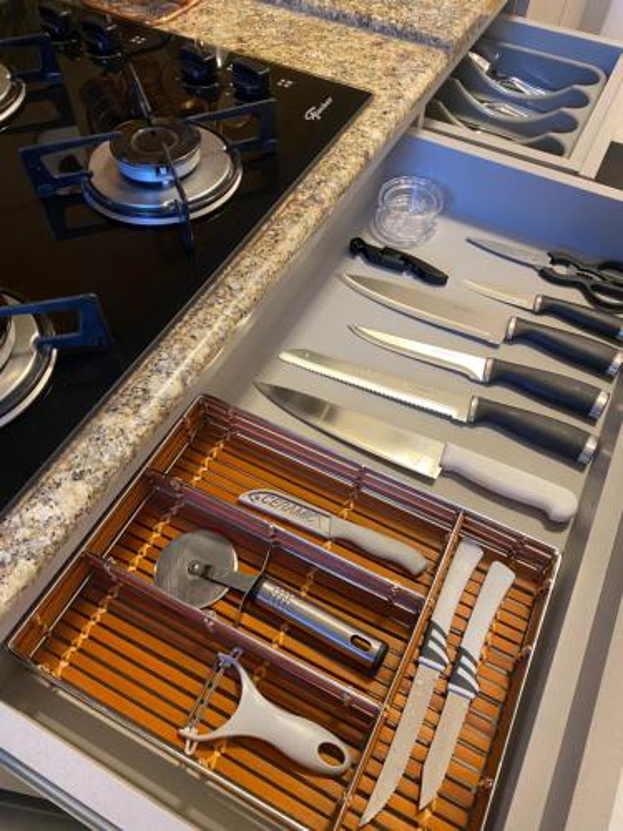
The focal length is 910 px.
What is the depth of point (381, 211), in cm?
106.4
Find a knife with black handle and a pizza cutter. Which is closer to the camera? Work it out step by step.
Knife with black handle: pixel (499, 374), depth ≈ 89.8 cm
Pizza cutter: pixel (220, 574), depth ≈ 77.5 cm
Depths: 77.5 < 89.8
Closer: pizza cutter
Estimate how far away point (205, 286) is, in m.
0.758
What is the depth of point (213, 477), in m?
0.840
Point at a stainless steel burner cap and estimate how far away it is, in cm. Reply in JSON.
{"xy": [163, 195], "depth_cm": 79.8}
